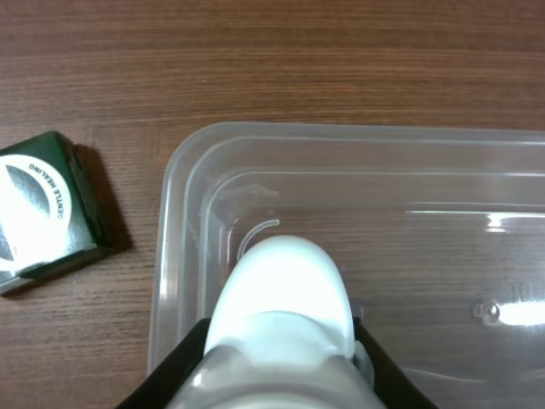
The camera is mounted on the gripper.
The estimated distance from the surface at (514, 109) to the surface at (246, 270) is 0.227 m.
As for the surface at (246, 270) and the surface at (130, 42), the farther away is the surface at (130, 42).
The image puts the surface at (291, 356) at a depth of 0.067 m.
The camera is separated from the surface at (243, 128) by 0.111 m.
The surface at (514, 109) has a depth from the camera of 0.229 m.
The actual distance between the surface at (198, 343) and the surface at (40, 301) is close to 0.158 m.
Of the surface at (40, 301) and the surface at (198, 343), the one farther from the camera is the surface at (40, 301).
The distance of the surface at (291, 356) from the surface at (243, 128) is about 0.068 m.
